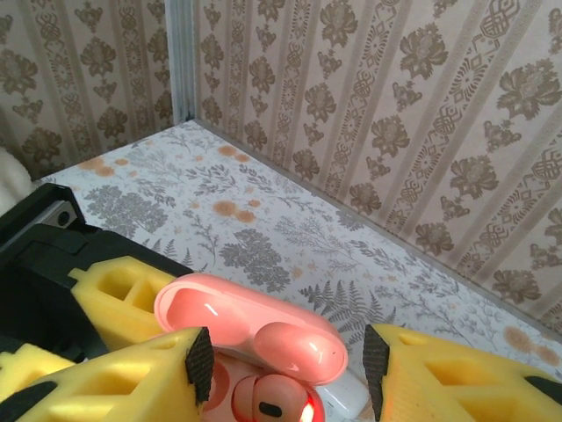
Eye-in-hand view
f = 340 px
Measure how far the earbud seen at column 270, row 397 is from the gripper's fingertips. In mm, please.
25 mm.
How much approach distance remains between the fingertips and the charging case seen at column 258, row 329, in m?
0.010 m.
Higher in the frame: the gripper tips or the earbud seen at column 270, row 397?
The gripper tips.
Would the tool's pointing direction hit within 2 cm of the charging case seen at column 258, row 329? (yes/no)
Yes.
